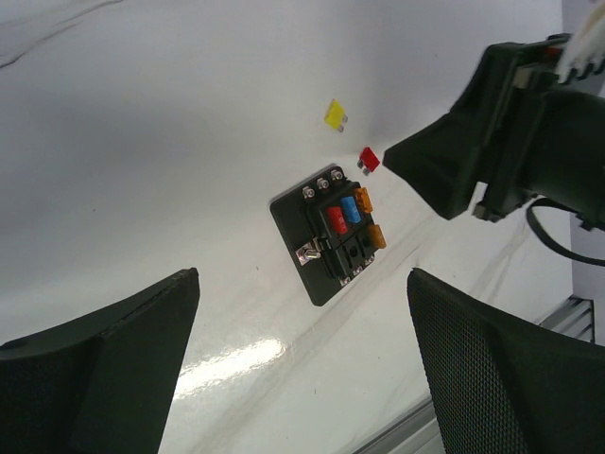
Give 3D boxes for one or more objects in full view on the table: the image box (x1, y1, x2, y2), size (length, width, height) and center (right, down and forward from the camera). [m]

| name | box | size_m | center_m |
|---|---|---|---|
| black fuse box | [270, 166, 386, 306] | [0.085, 0.066, 0.026] | [0.022, 0.006, 0.269] |

